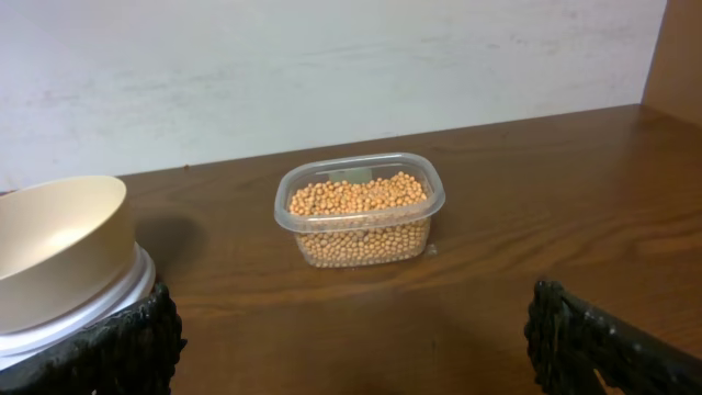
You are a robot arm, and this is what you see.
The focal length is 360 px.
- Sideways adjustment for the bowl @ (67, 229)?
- Left 29.9 centimetres
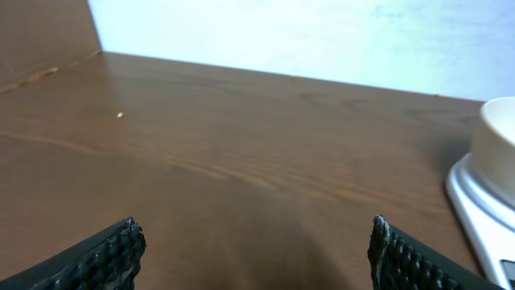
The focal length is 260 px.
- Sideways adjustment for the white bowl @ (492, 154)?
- Right 21.8 centimetres
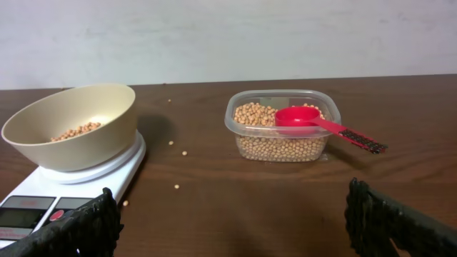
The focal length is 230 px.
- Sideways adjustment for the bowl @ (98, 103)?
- Left 22.1 centimetres
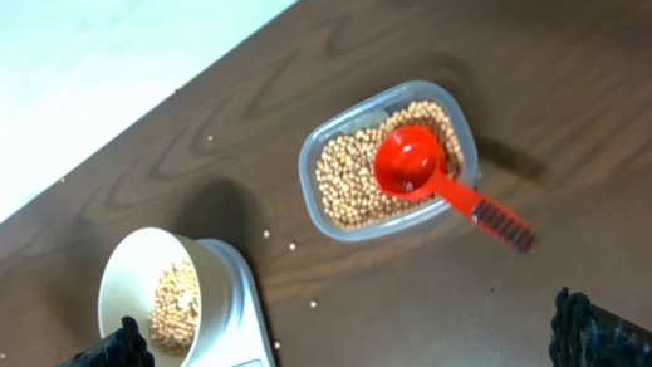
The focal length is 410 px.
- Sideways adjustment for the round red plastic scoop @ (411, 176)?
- Right 6.6 centimetres
